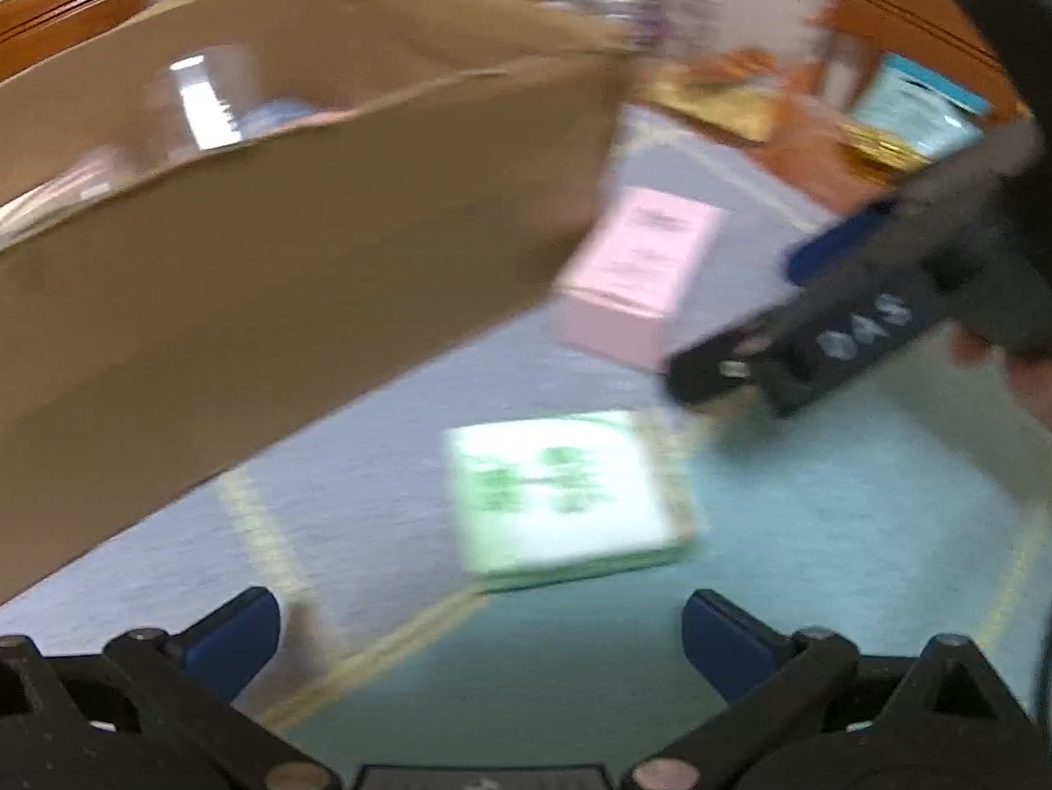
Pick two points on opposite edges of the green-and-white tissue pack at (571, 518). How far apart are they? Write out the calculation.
True size ≈ 4.7 cm
Endpoints: (557, 416), (580, 577)
Apparent size = √((580 − 557)² + (577 − 416)²) = 163 px
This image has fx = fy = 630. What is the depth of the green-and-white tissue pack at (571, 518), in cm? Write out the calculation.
Depth = focal length × true size / apparent size = 630 × 4.7 / 163 = 18.2 cm
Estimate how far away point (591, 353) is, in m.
0.231
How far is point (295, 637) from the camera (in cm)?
16.5
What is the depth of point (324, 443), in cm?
20.5
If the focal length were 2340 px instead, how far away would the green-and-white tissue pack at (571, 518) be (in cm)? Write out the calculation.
Depth = focal length × true size / apparent size = 2340 × 4.7 / 163 = 67.5 cm
